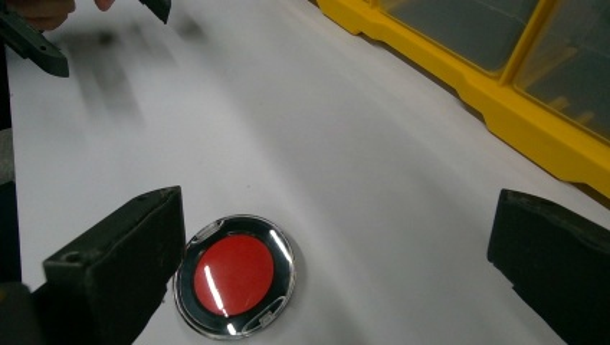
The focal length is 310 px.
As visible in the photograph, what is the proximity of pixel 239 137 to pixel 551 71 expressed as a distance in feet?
0.612

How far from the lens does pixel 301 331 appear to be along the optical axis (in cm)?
14.4

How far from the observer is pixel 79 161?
221 mm

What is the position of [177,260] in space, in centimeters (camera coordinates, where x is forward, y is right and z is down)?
(8.2, -3.3, 2.3)

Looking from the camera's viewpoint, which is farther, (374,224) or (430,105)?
(430,105)

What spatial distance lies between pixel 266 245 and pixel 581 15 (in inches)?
7.25

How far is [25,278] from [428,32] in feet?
0.963

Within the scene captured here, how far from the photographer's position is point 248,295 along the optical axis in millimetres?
149

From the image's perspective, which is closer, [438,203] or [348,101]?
[438,203]

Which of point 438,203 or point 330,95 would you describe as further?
point 330,95

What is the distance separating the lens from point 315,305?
150mm

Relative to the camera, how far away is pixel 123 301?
2.42 inches

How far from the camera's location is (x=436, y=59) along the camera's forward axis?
0.215 meters

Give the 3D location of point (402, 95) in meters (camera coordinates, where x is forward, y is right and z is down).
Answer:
(0.227, 0.071, -0.056)

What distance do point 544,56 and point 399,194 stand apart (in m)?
0.104

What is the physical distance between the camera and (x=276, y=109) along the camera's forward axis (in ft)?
0.757

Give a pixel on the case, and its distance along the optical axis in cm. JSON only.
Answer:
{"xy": [235, 275], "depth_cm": 15.5}

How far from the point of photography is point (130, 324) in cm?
6.4
